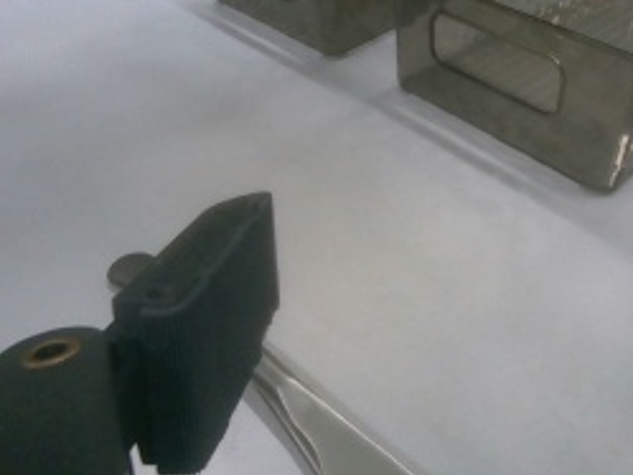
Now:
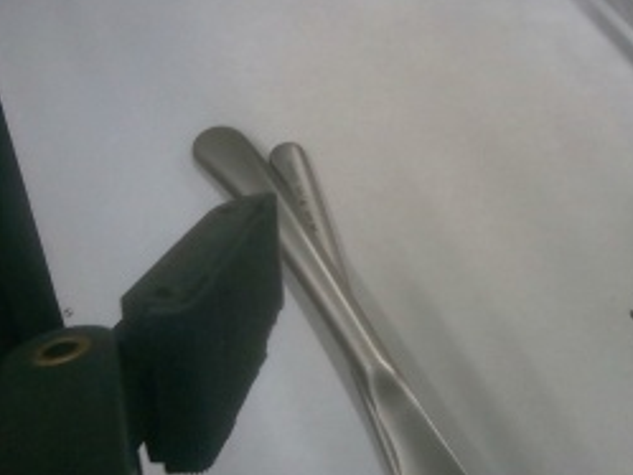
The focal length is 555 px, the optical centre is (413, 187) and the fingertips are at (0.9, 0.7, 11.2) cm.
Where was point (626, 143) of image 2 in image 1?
[460, 201]
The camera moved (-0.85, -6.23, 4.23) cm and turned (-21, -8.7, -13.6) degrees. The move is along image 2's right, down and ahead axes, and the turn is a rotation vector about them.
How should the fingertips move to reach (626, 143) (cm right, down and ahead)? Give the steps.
Match in image 1: (460, 201)
Lens distortion: small
With the camera's turn undone = (460, 201) rotated by (21, 8.7, 13.6) degrees = (573, 12)
Shift in y = 12 − 143 = -131 px
Pixels from centre = 12 − 187 = -175 px
Depth = (focal length × move down − pixels from centre × move ahead) ÷ shift = (555 × (-6.23) − (-175) × 4.23) ÷ (-131) = (-3457.65 − (-740.25)) ÷ (-131) = -2717.4 ÷ (-131) = 20.7 cm
Right of the camera = (x − centre x) × depth ÷ focal length = (626 − 413) × 20.7 ÷ 555 = 7.9 cm
Down from the camera = (y − centre y) × depth ÷ focal length = (143 − 187) × 20.7 ÷ 555 = -1.6 cm
From the fingertips = (right, down, depth) − fingertips = (7.9, -1.6, 20.7) − (0.9, 0.7, 11.2) = (7.0, -2.3, 9.5) cm
Would the fingertips close on that exact spot? no
